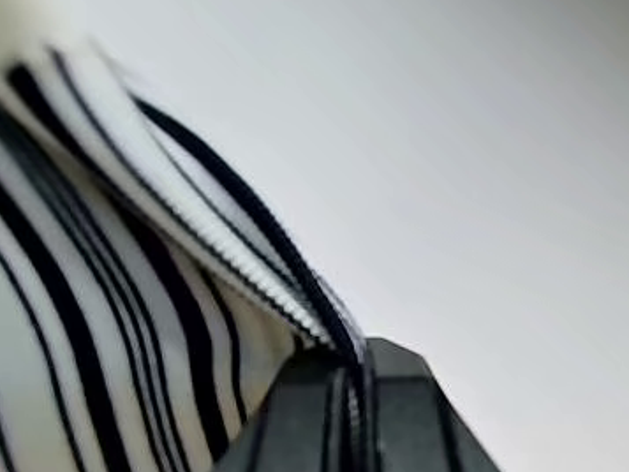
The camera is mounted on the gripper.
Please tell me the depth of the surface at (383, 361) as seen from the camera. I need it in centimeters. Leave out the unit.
7.3
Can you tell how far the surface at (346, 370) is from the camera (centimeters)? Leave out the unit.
7.4
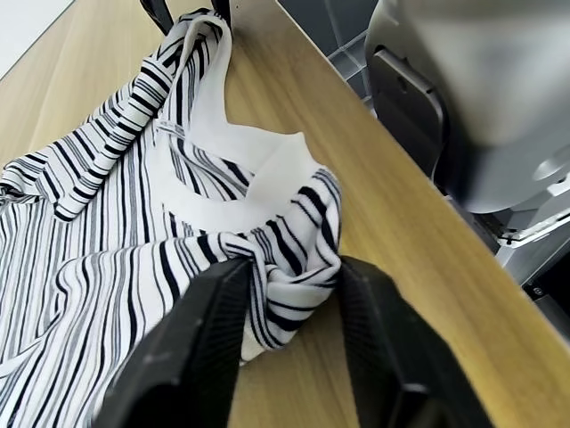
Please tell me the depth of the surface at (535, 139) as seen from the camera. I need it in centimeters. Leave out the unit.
10.5
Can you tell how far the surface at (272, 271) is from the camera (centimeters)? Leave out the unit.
9.3
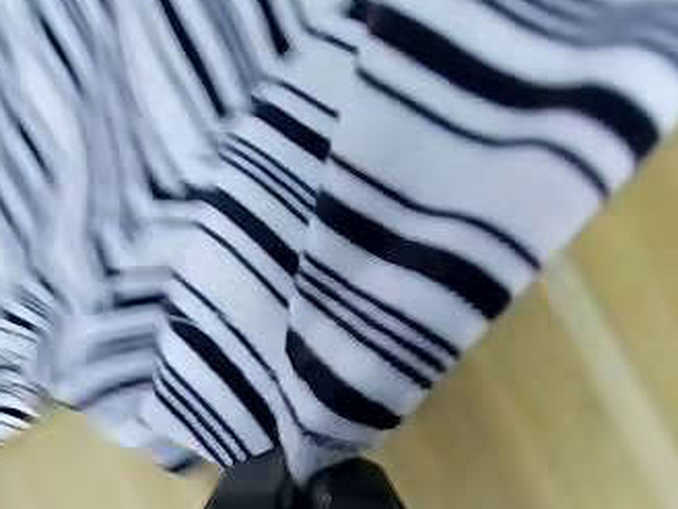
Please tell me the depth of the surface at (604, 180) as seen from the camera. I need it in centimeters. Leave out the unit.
8.7
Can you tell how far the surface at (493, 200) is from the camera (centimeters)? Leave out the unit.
8.4
